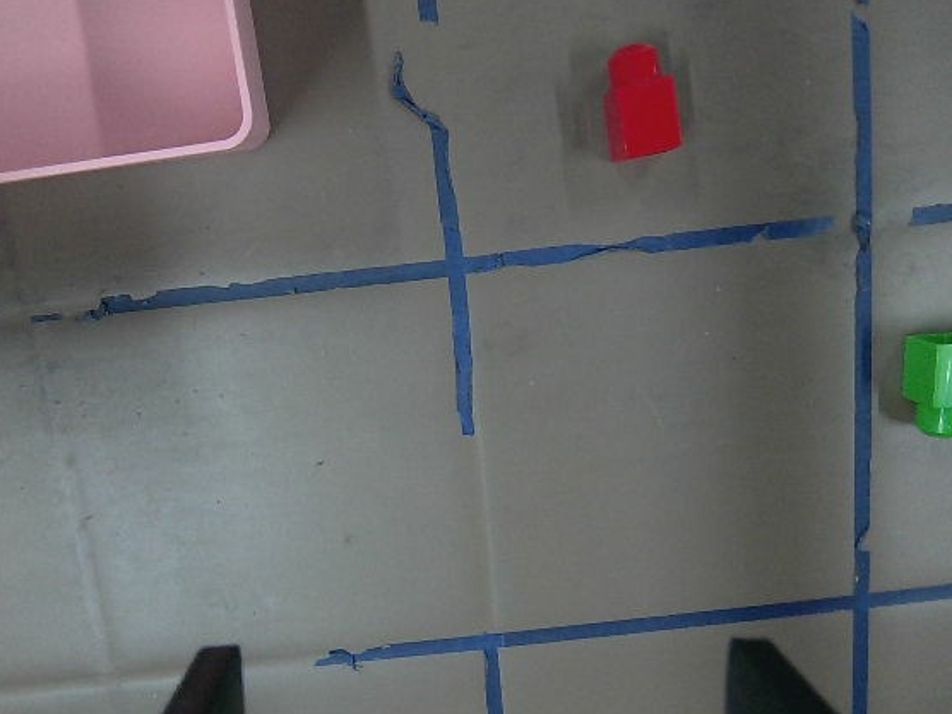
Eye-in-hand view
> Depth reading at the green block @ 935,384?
44.9 cm.
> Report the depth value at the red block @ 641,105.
41.8 cm.
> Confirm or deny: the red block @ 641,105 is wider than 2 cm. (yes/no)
Yes.
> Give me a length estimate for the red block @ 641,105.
6.0 cm.
